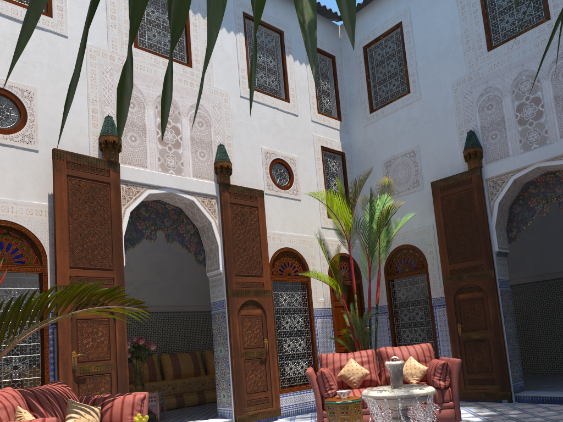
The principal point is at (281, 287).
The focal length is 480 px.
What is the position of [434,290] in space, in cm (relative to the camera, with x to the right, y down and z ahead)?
(180, 5, 568)

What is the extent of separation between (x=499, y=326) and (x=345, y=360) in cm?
173

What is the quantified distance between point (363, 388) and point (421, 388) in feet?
6.33

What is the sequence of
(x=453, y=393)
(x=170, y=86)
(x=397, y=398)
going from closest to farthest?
(x=170, y=86) → (x=397, y=398) → (x=453, y=393)

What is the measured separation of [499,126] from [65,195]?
4367mm

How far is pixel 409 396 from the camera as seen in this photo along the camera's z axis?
8.17 ft

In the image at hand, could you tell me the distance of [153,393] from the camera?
5.10m

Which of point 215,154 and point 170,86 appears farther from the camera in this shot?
point 215,154

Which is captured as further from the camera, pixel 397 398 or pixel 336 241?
pixel 336 241

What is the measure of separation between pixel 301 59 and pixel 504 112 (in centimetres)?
266

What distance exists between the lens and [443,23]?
223 inches

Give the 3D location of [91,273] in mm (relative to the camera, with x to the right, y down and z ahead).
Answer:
(-1578, -109, 4000)

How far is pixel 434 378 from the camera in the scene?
4165mm

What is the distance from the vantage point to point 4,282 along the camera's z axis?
18.7ft

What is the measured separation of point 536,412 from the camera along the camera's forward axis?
14.3ft

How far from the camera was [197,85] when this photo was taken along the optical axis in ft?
16.7

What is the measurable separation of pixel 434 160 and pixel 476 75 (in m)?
0.99

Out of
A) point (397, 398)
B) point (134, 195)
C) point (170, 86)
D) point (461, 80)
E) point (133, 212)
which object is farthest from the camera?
point (461, 80)

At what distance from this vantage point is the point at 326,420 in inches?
164

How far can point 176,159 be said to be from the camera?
4803 millimetres

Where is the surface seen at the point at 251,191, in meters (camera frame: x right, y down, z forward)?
(-0.33, -1.05, 5.29)

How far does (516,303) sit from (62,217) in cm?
629
